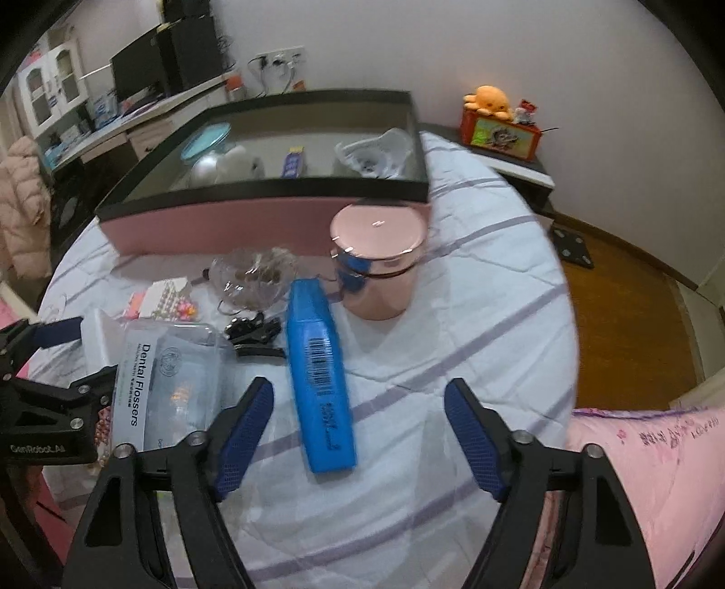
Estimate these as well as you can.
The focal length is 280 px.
Query: Is pixel (x=219, y=254) more in the foreground than pixel (x=229, y=529)?
Result: Nope.
Query: What is the Euclidean distance between pixel (x=511, y=162) and pixel (x=454, y=123) in centimeters?
Result: 37
Query: From this vantage point, how far off is pixel (x=454, y=123) in centimeters?
Result: 105
Query: I'd like the distance from the camera to pixel (x=306, y=282). Report lengths in centimeters.
Result: 15
Query: Would you say pixel (x=446, y=150) is behind pixel (x=318, y=304), depth-wise, from the camera's view?
Result: Yep.
Query: Could you estimate how far pixel (x=511, y=162) is from the camera in centimeters?
Result: 89
Query: If you stretched a string from pixel (x=306, y=282) straight to pixel (x=446, y=150), how long would it be in centimeters?
Result: 24
